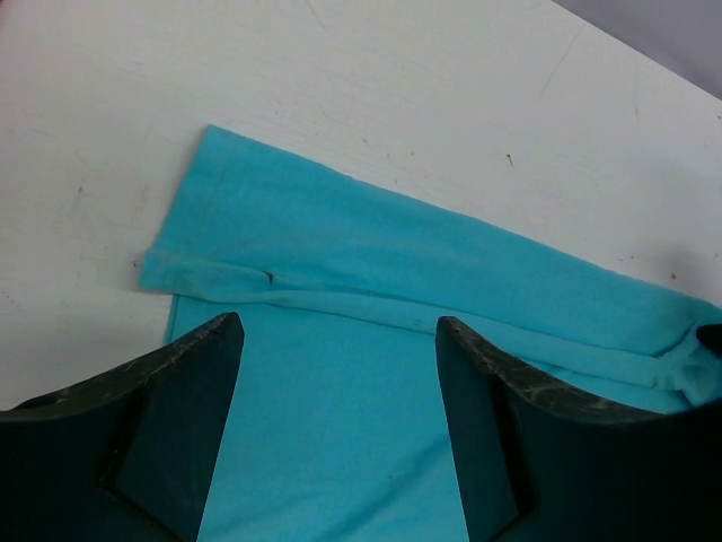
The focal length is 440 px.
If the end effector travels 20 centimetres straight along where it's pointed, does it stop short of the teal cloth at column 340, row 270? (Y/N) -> N
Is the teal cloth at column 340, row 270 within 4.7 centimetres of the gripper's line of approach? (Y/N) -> N
